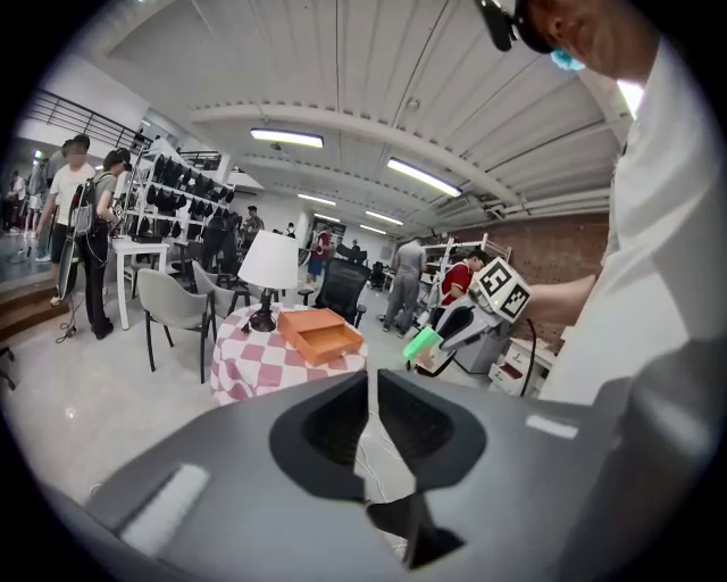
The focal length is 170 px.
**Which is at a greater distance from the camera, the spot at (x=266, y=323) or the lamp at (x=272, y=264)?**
spot at (x=266, y=323)

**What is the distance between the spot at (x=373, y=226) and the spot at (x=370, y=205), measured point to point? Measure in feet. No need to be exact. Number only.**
2

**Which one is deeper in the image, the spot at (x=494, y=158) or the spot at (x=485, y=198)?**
spot at (x=485, y=198)

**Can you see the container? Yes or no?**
Yes

